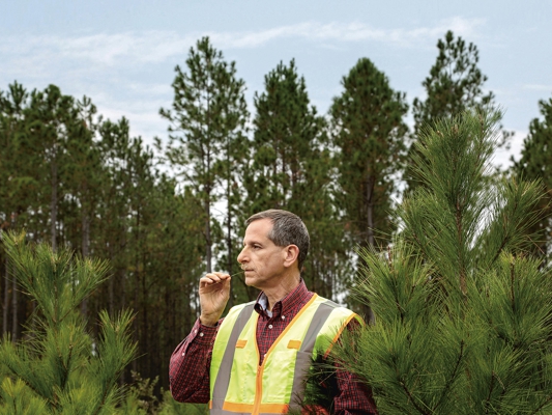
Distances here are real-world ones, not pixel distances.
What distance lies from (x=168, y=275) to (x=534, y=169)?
18.7 meters

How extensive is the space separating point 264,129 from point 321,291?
10366mm

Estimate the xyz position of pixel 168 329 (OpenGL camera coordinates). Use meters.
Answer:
(-7.26, -8.20, -43.48)

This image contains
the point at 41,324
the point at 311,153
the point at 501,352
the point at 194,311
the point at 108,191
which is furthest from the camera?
the point at 194,311

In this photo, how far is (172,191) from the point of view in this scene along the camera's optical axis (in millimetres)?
26865

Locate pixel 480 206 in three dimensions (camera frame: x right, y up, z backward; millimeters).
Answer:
(857, 2, -2713)

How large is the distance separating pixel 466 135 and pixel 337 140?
60.8ft

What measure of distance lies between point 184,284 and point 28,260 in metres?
36.5

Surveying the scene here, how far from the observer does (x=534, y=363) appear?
7.27ft

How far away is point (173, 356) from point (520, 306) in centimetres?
162

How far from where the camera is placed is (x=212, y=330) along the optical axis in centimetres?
297

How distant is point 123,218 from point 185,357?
1024 inches

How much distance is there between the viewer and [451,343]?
7.33ft

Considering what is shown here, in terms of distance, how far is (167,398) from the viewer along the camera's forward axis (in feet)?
26.9

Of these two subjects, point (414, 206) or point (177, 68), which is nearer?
point (414, 206)

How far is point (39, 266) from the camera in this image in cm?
349

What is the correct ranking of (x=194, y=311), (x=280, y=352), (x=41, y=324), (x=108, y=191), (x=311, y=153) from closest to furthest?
(x=280, y=352) < (x=41, y=324) < (x=311, y=153) < (x=108, y=191) < (x=194, y=311)

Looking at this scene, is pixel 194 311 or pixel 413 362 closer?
pixel 413 362

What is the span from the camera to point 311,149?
23.2m

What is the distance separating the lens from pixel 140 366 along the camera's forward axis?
3811 centimetres

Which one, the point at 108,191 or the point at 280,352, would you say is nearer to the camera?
the point at 280,352

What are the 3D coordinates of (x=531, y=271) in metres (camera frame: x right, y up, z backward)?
(0.87, -0.22, -2.20)

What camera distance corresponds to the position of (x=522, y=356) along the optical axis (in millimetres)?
2209
